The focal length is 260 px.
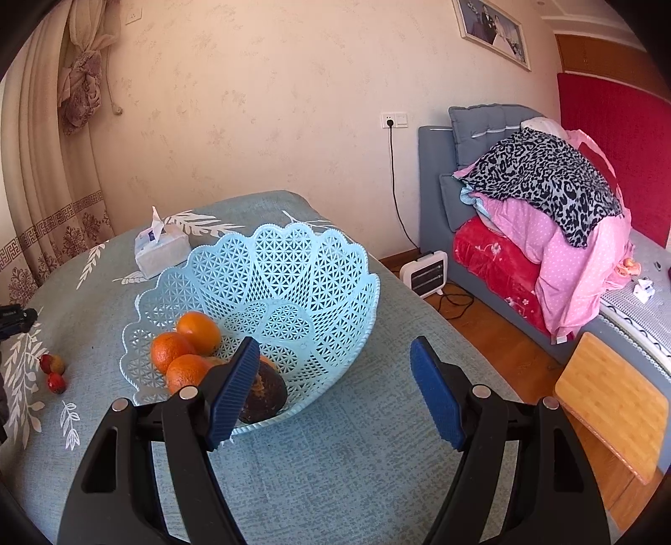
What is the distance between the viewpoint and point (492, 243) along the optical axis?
1.07 meters

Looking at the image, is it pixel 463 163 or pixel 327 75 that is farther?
pixel 463 163

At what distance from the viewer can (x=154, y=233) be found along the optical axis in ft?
1.20

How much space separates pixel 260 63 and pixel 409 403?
4.280 feet

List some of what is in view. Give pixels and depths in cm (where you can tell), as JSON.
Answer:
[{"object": "dark brown fruit", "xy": [264, 394], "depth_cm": 12.4}, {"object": "small heater", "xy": [424, 273], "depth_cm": 126.3}, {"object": "light blue lattice basket", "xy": [294, 268], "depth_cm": 26.0}, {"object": "wooden stool", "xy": [612, 403]}]

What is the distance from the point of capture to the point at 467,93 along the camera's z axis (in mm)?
1254

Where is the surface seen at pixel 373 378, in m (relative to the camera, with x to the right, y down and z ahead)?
(0.028, 0.072, 0.168)

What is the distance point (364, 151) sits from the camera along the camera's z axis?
1234 mm

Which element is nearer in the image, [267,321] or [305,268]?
[267,321]

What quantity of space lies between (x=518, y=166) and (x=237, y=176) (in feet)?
4.52

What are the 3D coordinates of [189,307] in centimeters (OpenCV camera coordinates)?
(-14.5, 3.2, 23.3)

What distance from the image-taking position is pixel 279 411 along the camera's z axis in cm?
12.9

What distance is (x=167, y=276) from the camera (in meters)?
0.23

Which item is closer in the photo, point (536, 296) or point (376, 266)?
point (376, 266)

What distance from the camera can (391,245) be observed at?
1.58 m

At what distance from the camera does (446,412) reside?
70mm

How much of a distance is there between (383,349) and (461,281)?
1.33m

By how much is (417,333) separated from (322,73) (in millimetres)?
1278
